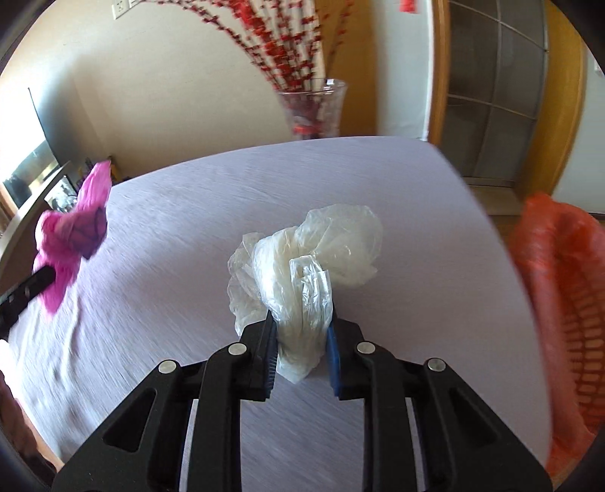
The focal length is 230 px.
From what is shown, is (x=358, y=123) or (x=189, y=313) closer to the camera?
(x=189, y=313)

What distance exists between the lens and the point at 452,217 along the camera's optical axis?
0.169m

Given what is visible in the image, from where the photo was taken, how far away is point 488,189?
1.134 meters

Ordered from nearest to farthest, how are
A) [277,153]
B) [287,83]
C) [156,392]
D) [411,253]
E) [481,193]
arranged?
[156,392] < [411,253] < [277,153] < [287,83] < [481,193]

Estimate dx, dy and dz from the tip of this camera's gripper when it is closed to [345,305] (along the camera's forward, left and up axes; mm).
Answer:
(7, -25, 1)

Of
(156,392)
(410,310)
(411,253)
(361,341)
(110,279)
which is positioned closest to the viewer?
(156,392)

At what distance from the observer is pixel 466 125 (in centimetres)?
88.6

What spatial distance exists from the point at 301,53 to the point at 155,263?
375mm

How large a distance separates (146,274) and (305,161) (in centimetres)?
19.9

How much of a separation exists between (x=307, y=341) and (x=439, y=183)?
0.648 feet

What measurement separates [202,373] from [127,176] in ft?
4.018

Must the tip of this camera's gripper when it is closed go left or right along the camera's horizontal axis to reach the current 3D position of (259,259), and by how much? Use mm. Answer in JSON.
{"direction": "left", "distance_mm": 21}

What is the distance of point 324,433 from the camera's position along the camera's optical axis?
0.294 feet

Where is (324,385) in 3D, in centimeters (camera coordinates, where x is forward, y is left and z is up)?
(10.7, -1.2, -7.4)

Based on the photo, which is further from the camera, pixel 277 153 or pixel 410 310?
pixel 277 153

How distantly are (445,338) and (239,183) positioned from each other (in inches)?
9.07

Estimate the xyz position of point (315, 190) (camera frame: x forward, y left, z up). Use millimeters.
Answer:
(210, -13, 51)

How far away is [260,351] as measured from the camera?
79 millimetres

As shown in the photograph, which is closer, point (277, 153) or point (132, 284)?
point (132, 284)

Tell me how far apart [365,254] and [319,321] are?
0.130 ft

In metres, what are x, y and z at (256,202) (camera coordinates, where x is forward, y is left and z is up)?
(0.211, 0.042, 0.040)

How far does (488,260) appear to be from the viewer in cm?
13.7

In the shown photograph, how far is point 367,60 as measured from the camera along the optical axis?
20.33 inches

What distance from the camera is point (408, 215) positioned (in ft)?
0.576

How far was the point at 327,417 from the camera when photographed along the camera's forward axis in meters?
0.095

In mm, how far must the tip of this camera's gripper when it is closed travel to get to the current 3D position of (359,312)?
34

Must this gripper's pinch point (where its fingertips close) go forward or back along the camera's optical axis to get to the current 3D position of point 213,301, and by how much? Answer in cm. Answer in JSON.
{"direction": "forward", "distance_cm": 2.0}
